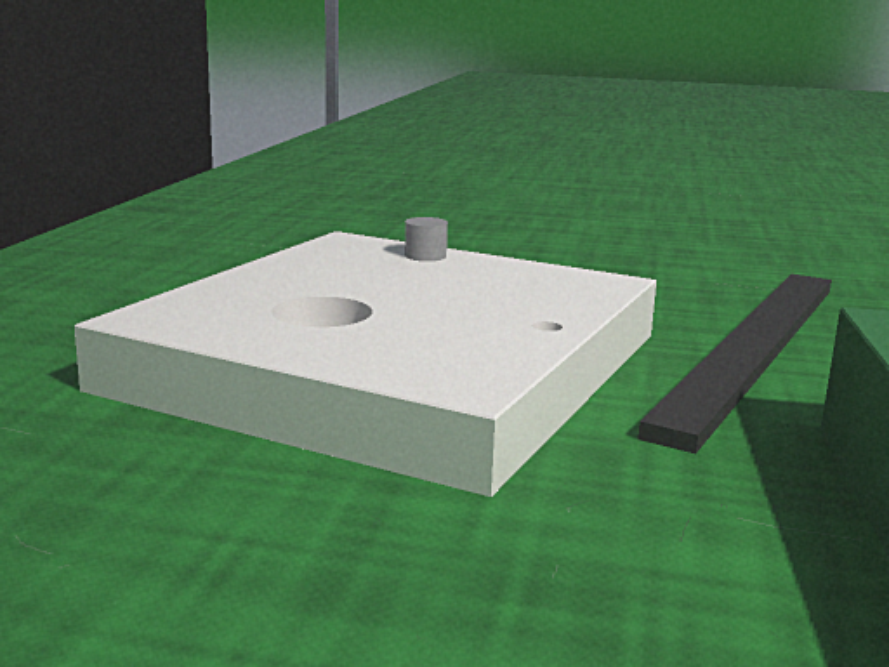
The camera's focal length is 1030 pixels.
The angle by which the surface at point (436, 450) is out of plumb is 0°.
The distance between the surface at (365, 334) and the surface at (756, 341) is 0.118 metres.
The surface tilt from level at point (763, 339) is 0°.
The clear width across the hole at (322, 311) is 0.026 metres.
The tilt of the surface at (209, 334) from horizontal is 0°.
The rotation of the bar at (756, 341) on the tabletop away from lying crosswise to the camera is 60°.
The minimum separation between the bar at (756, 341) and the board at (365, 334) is 0.018 metres.
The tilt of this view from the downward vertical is 71°.
